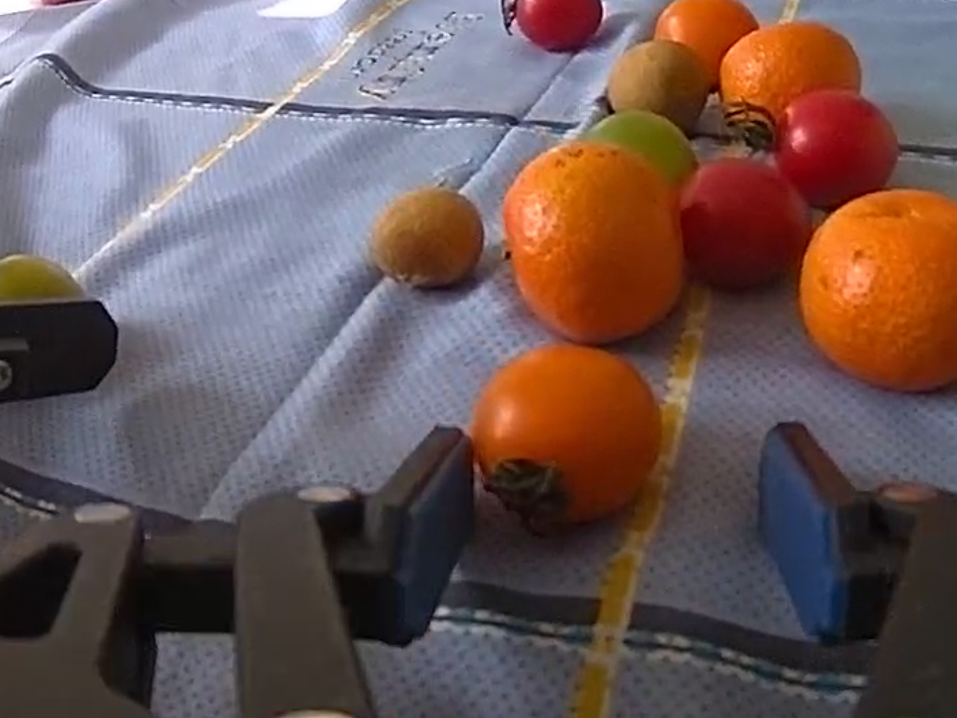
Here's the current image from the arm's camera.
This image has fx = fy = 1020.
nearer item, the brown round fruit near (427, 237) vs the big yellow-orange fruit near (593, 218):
The big yellow-orange fruit
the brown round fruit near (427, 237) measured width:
2.5 cm
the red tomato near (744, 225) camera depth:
20.5 cm
